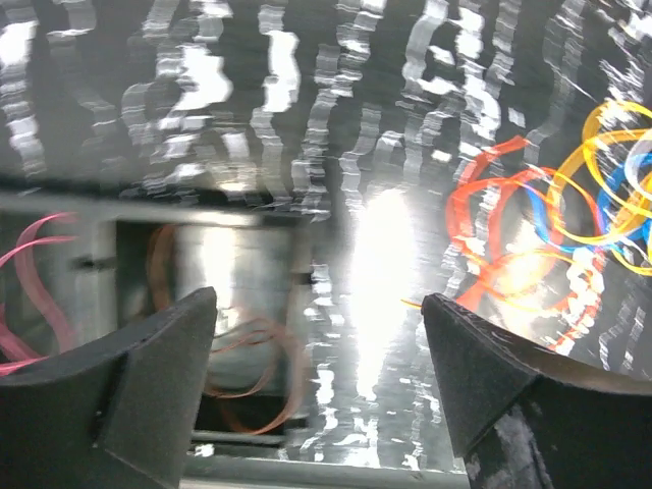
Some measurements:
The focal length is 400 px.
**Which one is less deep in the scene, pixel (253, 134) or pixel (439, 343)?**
pixel (439, 343)

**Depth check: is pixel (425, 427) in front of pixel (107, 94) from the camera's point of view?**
no

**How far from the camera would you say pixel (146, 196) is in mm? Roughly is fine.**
281

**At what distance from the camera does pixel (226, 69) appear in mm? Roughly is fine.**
267

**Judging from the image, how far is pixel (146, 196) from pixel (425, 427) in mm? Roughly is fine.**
282

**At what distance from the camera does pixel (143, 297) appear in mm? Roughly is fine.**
272

